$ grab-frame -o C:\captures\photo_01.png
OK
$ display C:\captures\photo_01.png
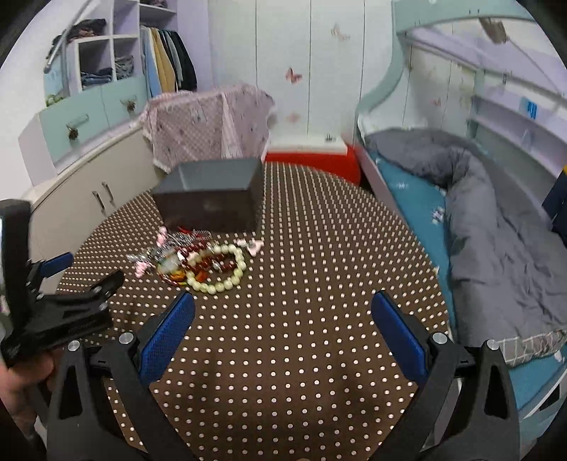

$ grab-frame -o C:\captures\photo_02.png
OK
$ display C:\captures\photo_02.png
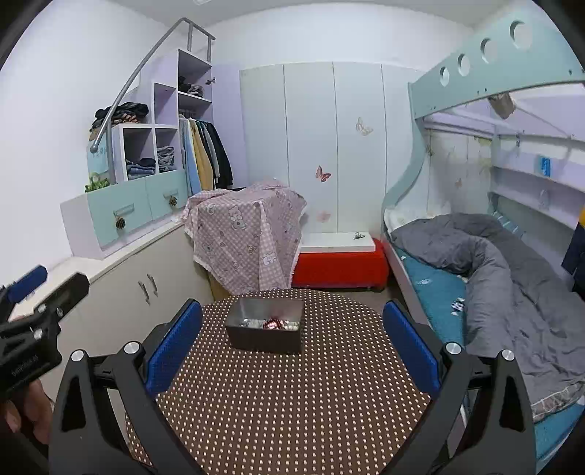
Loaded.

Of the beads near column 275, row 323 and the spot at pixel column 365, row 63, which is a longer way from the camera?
The spot at pixel column 365, row 63
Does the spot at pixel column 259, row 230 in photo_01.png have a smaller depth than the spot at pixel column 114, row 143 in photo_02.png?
Yes
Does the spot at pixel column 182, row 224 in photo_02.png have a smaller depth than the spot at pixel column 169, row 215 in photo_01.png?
No
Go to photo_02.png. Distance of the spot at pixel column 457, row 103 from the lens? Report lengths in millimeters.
764 mm
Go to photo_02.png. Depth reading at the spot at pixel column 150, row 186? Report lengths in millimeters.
1000 mm
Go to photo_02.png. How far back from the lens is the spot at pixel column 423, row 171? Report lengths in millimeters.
1574 mm
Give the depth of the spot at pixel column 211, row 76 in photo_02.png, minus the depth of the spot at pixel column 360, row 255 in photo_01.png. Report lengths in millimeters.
1196 mm
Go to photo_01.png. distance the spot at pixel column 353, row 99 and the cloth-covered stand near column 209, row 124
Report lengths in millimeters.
1130 mm
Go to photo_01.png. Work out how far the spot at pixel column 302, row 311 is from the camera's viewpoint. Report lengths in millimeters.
201 mm
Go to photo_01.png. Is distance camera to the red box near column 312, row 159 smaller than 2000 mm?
Yes
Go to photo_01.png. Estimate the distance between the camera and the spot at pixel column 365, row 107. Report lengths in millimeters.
1404 mm
